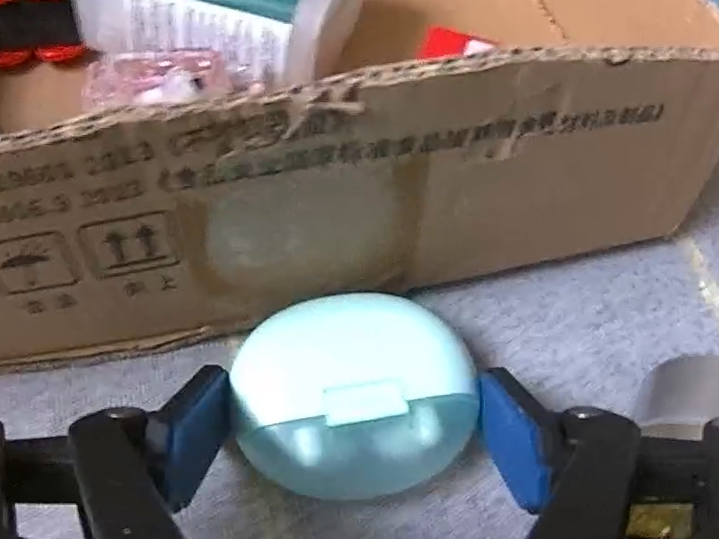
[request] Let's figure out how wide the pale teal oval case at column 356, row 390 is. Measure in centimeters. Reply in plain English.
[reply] For the pale teal oval case at column 356, row 390, the width is 5 cm.
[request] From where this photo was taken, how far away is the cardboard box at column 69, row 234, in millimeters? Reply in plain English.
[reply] Relative to the camera, the cardboard box at column 69, row 234 sits at a depth of 130 mm.
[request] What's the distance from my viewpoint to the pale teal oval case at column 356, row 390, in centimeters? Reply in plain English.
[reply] The pale teal oval case at column 356, row 390 has a depth from the camera of 13 cm.
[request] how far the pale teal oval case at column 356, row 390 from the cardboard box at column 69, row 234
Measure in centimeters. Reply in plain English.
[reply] The direct distance between the pale teal oval case at column 356, row 390 and the cardboard box at column 69, row 234 works out to 7 cm.
